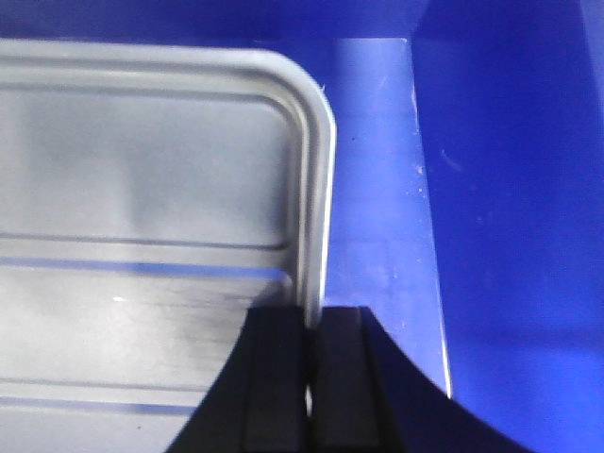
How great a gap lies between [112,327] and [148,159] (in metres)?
0.046

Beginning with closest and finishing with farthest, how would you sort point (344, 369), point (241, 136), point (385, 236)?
1. point (344, 369)
2. point (241, 136)
3. point (385, 236)

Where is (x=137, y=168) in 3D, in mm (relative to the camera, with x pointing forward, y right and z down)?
(113, -40, -10)

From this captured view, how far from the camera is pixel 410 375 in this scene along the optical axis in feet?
0.268

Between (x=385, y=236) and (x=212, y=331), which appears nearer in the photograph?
(x=212, y=331)

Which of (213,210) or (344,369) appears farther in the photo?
(213,210)

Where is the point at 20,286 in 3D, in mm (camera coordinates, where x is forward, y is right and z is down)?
(121, -73, 20)

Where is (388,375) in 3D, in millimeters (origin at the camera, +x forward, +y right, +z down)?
(82, 15, 29)

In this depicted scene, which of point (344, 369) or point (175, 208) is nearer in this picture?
point (344, 369)

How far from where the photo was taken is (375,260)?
0.982 feet

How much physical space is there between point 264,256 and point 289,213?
13 millimetres

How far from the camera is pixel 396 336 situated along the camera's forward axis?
0.283 metres

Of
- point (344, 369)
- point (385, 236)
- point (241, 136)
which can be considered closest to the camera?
point (344, 369)

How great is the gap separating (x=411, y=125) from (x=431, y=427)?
28.3 centimetres

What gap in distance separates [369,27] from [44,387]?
0.977ft

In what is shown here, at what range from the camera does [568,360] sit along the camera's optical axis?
139 millimetres

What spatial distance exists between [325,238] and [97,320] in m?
0.064

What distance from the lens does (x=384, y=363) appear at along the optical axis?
85 millimetres

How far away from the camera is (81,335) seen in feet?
0.406

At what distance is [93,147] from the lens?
112mm

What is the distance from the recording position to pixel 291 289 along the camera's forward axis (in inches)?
4.49

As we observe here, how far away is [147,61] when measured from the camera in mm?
101

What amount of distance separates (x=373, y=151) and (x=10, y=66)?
0.246m
